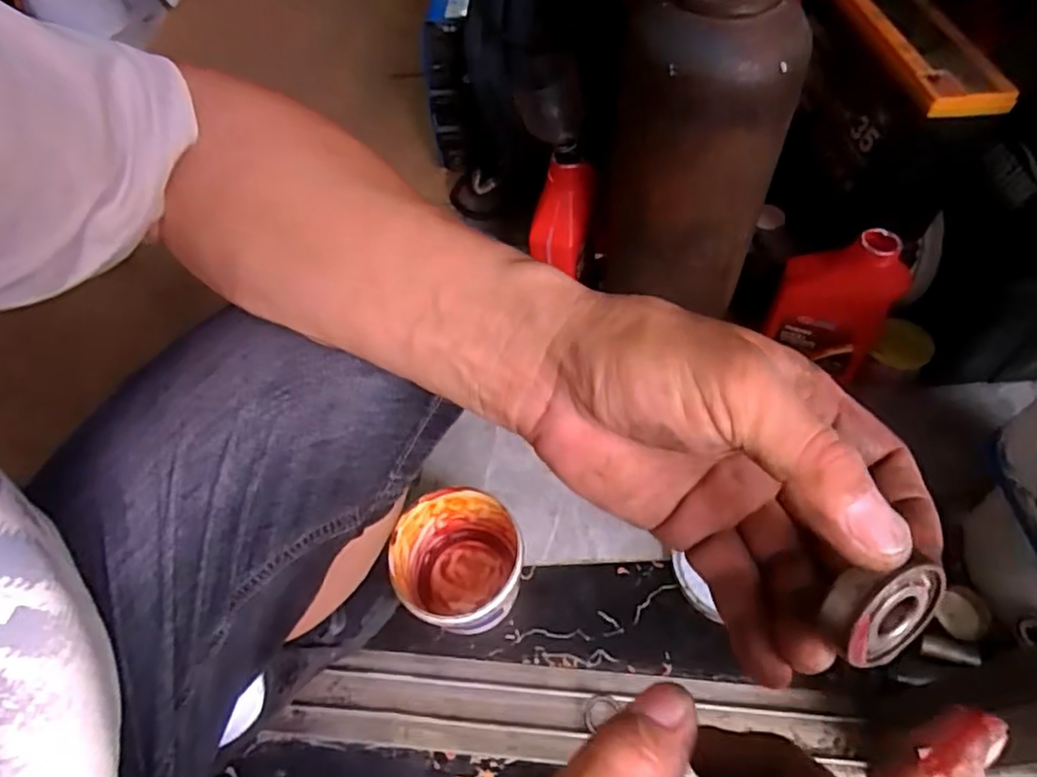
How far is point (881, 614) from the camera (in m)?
0.190
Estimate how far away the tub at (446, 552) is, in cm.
62.8
